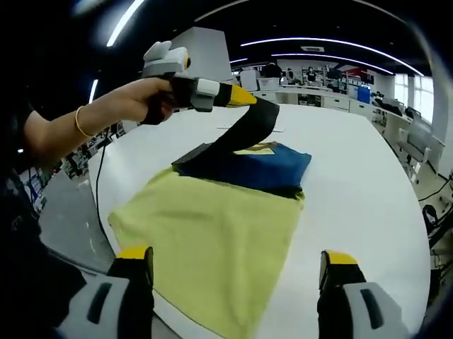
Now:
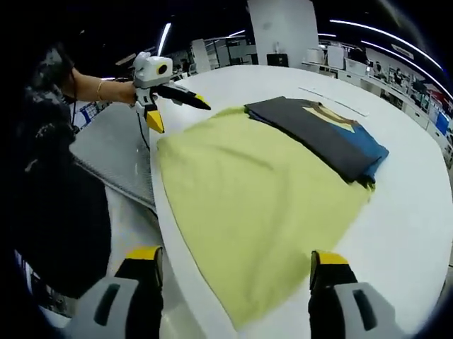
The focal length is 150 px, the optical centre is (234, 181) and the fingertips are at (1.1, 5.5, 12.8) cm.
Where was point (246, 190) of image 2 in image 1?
[195, 242]
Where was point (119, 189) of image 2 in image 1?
[90, 270]
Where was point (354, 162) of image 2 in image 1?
[280, 181]
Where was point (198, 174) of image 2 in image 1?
[153, 240]
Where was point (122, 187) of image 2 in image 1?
[92, 268]
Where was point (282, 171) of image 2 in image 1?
[220, 215]
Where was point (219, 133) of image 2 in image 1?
[158, 198]
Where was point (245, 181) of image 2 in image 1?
[191, 235]
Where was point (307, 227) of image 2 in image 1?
[256, 253]
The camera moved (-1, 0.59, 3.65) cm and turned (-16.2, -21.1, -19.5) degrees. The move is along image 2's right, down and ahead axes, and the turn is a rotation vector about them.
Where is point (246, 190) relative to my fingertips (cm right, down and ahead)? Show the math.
Same point in image 1: (195, 242)
Lens distortion: small
Without the rotation = (195, 242) rotated by (16.2, 21.1, 19.5) degrees = (242, 190)
Disparity in x = 242 − 246 = -4 px, too small to triangulate
Depth by eye ≈ 18.8 cm
Right of the camera = (x − centre x) × depth ÷ focal length = (246 − 234) × 18.8 ÷ 150 = 1.5 cm
Down from the camera = (y − centre y) × depth ÷ focal length = (190 − 181) × 18.8 ÷ 150 = 1.1 cm
From the fingertips = (right, down, depth) − fingertips = (1.5, 1.1, 18.8) − (1.1, 5.5, 12.8) = (0.4, -4.4, 6.0) cm
Would the fingertips close on that exact spot? no
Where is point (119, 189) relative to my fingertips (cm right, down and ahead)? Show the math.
Same point in image 1: (90, 270)
Lens distortion: too large to triangulate
Depth by eye ≈ 17.5 cm
Right of the camera ≈ -17.0 cm
Down from the camera ≈ 1.1 cm
From the fingertips = (right, down, depth) − fingertips = (-17.0, 1.1, 17.5) − (1.1, 5.5, 12.8) = (-18.1, -4.4, 4.7) cm
Would the fingertips close on that exact spot? no
